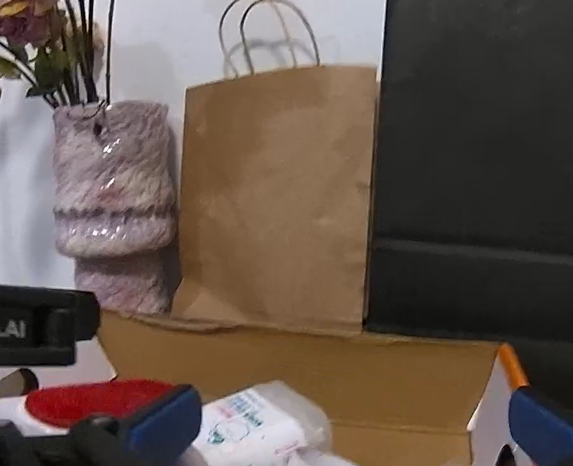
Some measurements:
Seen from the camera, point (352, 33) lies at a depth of 431 millimetres.
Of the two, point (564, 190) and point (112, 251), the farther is point (112, 251).
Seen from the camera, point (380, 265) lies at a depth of 335 millimetres.
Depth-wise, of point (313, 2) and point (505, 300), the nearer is point (505, 300).
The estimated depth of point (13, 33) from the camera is 351 millimetres.
